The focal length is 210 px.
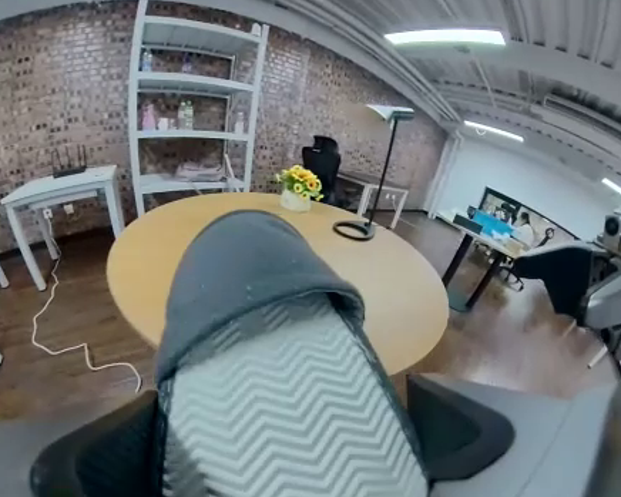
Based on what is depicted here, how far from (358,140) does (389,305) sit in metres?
4.37

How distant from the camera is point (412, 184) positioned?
20.753ft

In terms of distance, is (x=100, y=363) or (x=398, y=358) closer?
(x=398, y=358)

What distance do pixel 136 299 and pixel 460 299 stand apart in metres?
3.18

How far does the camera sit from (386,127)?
15.032 ft

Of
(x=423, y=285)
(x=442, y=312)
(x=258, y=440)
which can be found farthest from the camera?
(x=423, y=285)

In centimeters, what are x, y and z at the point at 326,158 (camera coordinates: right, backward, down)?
(21.6, -265.6, -112.2)

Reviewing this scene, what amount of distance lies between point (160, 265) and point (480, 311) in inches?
129.59

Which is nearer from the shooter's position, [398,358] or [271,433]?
[271,433]

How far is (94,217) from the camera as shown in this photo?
1.95 metres

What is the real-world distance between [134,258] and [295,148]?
3347mm

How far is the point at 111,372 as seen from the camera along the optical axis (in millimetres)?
775

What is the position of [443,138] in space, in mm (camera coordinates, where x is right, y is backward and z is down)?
(4497, -6562, -3761)

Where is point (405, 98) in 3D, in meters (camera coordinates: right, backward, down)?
(2.288, -4.581, -3.572)

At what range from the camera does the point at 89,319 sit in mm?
1005

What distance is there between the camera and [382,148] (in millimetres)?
4784

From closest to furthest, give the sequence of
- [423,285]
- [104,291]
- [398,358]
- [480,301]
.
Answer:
[398,358]
[423,285]
[104,291]
[480,301]

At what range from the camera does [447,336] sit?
5.853ft

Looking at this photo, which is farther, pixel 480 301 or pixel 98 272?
pixel 480 301

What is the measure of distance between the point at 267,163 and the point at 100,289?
2739mm

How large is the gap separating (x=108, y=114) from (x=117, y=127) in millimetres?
181

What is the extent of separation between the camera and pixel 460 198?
22.138ft

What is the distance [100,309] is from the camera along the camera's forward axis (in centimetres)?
111.3
